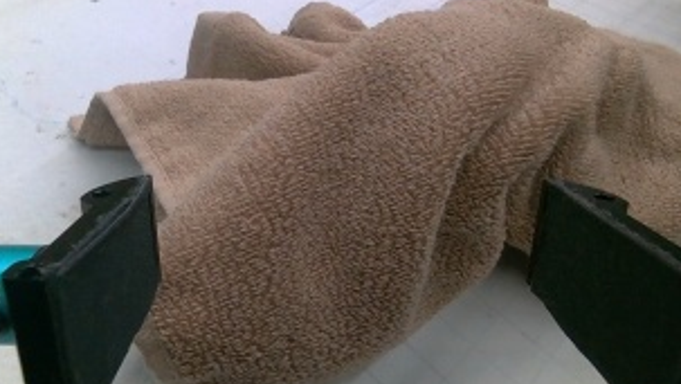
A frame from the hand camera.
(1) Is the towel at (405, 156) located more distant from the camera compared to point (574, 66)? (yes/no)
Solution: No.
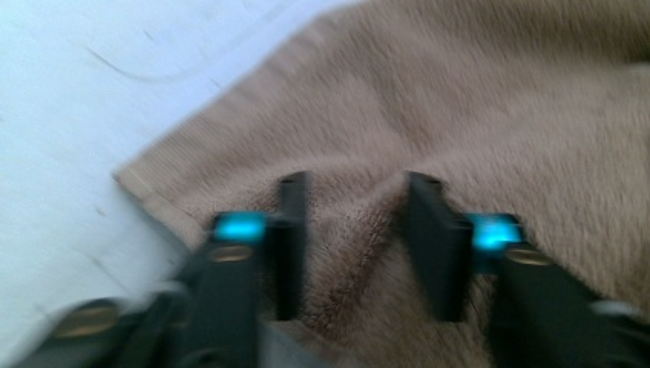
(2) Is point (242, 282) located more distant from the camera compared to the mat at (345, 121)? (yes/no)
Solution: No.
